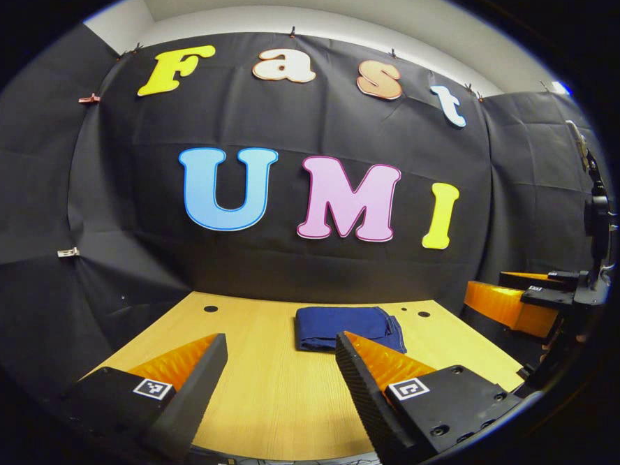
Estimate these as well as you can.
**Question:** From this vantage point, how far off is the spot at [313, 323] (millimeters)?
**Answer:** The spot at [313, 323] appears at a camera distance of 644 millimeters.

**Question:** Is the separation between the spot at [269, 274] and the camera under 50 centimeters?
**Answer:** No

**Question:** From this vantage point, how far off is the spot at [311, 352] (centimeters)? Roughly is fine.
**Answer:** In this image, the depth of the spot at [311, 352] is roughly 55 centimeters.

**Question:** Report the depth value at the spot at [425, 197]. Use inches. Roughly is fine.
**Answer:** The spot at [425, 197] sits 31 inches from the camera.

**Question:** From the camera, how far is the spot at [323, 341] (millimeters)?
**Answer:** Relative to the camera, the spot at [323, 341] sits at a depth of 565 millimeters.

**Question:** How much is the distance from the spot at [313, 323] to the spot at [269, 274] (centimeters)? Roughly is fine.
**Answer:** Measured in 3D, the distance from the spot at [313, 323] to the spot at [269, 274] is 26 centimeters.

